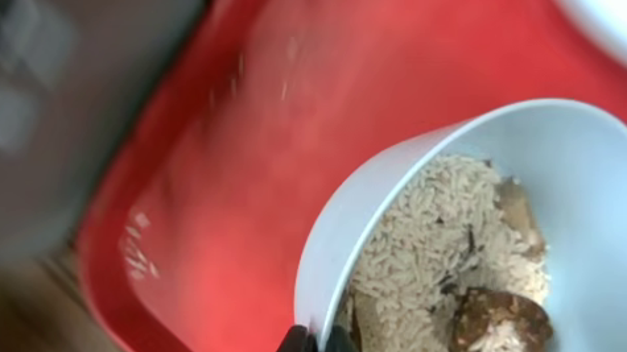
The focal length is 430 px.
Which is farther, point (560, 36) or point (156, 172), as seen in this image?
point (156, 172)

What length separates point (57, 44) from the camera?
6.05 inches

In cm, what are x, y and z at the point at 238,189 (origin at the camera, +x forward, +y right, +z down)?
(19.7, -3.4, 0.6)

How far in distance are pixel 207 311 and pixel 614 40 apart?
0.661 feet

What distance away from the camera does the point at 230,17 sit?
187 mm

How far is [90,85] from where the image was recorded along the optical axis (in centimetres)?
17.5

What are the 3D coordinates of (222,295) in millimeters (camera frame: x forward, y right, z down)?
(201, -43, 57)

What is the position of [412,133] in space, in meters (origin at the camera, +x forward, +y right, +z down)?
(0.179, 0.041, -0.018)

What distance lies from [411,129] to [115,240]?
0.490 feet

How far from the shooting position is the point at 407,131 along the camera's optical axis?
0.18 m

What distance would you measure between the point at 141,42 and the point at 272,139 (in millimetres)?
68

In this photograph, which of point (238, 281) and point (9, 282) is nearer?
point (238, 281)

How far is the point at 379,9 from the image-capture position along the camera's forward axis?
18.1 centimetres

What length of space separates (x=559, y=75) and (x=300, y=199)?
11.6cm

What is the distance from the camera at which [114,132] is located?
202 mm

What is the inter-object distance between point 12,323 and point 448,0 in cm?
27.4

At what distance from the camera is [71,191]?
20.4 cm

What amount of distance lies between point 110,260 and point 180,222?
40 mm

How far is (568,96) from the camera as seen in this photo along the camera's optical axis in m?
0.17

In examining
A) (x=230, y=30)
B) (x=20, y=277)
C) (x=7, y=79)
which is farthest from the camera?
(x=20, y=277)

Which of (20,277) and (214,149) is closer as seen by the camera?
(214,149)

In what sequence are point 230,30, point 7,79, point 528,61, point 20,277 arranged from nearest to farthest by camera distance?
1. point 7,79
2. point 528,61
3. point 230,30
4. point 20,277

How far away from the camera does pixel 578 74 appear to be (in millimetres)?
165
